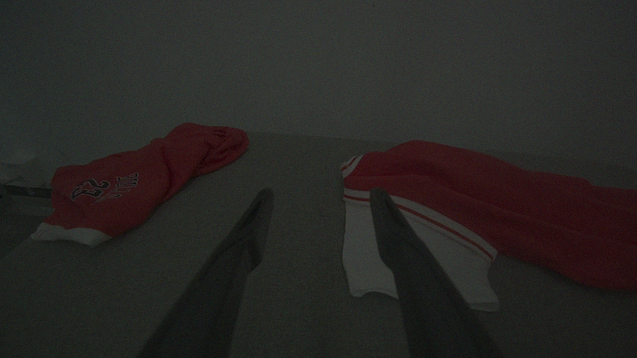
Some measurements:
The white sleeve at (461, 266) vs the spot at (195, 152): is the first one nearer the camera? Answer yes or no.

yes

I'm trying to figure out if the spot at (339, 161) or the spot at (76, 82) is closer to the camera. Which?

Looks like the spot at (339, 161).

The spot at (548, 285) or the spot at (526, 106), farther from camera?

The spot at (526, 106) is further away.

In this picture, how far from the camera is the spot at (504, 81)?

Roughly 57.2 cm from the viewpoint.

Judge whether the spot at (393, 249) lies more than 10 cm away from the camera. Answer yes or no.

no

